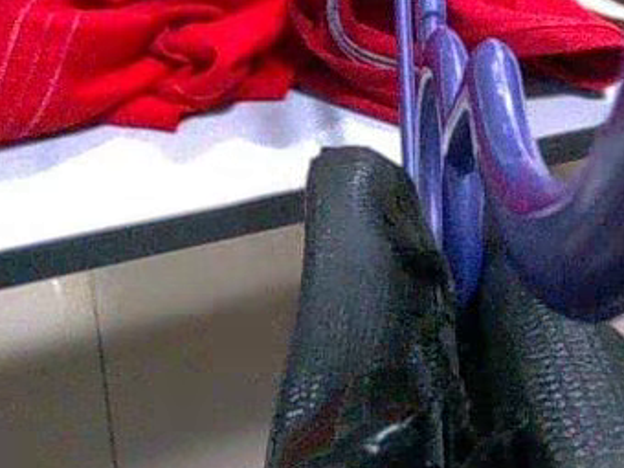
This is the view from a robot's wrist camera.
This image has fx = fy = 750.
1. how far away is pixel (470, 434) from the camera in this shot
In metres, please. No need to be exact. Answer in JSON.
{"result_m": 0.06}
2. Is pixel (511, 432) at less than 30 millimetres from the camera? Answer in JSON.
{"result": false}
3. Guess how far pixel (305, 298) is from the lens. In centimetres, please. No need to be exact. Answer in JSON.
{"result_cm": 7}
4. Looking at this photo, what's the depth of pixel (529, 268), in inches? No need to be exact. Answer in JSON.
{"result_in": 2}
